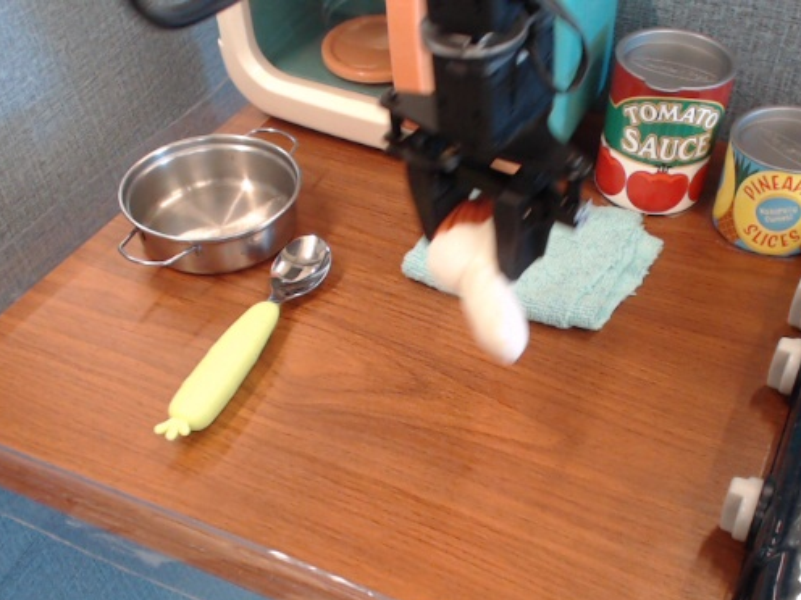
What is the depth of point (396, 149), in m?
0.433
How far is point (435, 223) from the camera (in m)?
0.436
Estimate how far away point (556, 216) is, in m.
0.395
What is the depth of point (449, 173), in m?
0.420
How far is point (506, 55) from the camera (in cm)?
35.9
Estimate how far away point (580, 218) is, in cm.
39.5
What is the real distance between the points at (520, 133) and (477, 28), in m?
0.053
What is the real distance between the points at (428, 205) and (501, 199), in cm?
4.3
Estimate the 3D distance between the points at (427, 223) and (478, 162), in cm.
3.8
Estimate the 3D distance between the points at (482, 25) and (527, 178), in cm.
6.5
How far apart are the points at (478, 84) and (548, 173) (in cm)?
4.3
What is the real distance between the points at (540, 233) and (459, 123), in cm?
6.5
